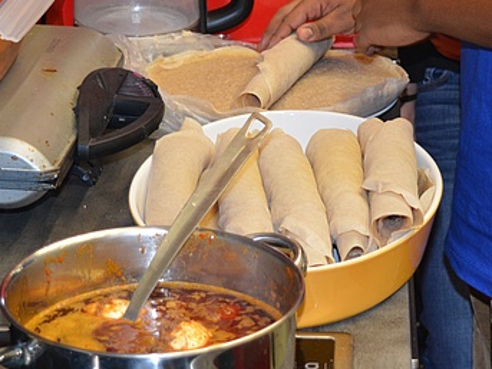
How wide must the gripper open to fit around the yellow oval dish at (x=334, y=277)?
a. 0.24 metres
b. 0.48 metres
a. 0.24 metres
Let me know the length of the flat bread dough at (x=238, y=68).
a. 0.17 metres
b. 0.33 metres
c. 0.62 metres
b. 0.33 metres
Estimate the camera's range to the rolled flatbread at (x=294, y=195).
a. 0.38 metres
b. 0.81 metres
c. 1.75 metres
c. 1.75 metres
Would a ruler show the rolled flatbread at (x=294, y=195) as wider than 0.03 metres?
a. No
b. Yes
b. Yes
